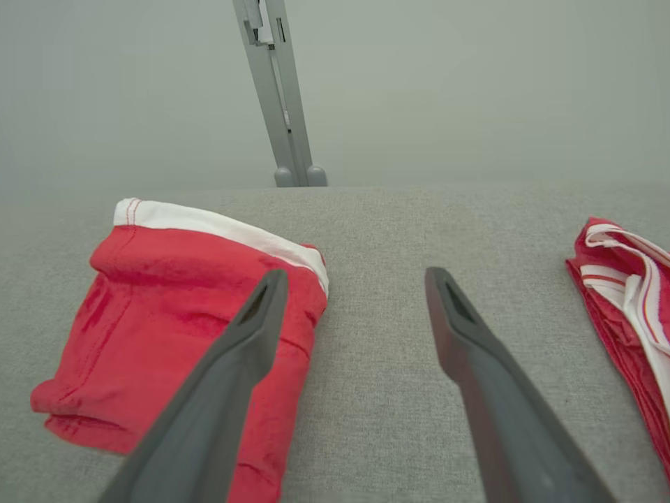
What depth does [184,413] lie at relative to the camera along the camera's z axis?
0.063 metres

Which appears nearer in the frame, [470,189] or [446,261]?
[446,261]

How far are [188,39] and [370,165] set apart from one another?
393mm

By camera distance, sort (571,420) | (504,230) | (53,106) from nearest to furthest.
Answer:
(571,420)
(504,230)
(53,106)

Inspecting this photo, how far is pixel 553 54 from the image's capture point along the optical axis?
52.9 cm

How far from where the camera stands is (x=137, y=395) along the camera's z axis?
0.587 feet

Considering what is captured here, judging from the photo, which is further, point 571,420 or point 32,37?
point 32,37

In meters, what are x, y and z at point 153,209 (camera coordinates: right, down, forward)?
(-0.127, -0.029, 0.241)

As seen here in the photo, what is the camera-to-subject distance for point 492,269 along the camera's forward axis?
284mm

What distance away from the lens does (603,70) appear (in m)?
0.533

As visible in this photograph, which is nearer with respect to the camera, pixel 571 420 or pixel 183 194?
pixel 571 420

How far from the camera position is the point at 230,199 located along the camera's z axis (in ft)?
1.378

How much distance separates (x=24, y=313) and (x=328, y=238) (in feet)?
0.920

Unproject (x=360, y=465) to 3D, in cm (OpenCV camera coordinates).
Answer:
(1.4, 11.9, 19.0)

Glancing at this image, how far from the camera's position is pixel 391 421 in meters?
0.205

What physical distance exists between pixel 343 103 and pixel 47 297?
0.522 metres

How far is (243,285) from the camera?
212 mm

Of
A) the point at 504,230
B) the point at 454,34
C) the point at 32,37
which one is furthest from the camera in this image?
the point at 32,37

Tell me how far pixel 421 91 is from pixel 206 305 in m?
0.544

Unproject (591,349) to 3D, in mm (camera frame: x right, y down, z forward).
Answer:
(171, 66, 224)

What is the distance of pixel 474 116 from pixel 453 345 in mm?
631

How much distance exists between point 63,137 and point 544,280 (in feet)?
3.082

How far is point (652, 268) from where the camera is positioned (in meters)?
0.216
